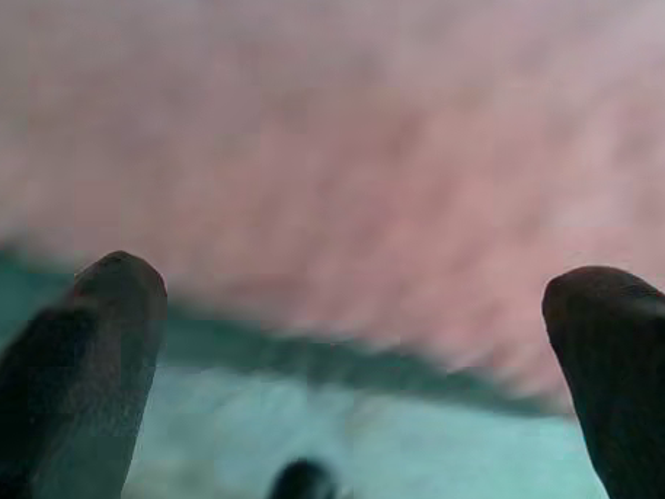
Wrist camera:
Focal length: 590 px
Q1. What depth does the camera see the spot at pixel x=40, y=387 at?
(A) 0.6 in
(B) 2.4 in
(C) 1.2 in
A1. B

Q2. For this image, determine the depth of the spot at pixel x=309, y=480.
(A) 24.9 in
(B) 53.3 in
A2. A

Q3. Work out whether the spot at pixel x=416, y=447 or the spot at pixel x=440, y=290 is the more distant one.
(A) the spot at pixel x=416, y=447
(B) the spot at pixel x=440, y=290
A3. A

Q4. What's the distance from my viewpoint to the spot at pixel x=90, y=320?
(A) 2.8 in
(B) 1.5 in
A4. A

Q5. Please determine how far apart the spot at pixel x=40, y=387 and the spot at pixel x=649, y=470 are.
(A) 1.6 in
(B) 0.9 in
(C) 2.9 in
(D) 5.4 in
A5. C

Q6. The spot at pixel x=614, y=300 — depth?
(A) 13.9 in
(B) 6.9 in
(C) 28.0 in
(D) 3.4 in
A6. D

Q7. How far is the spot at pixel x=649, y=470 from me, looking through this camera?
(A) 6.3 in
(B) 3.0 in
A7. B

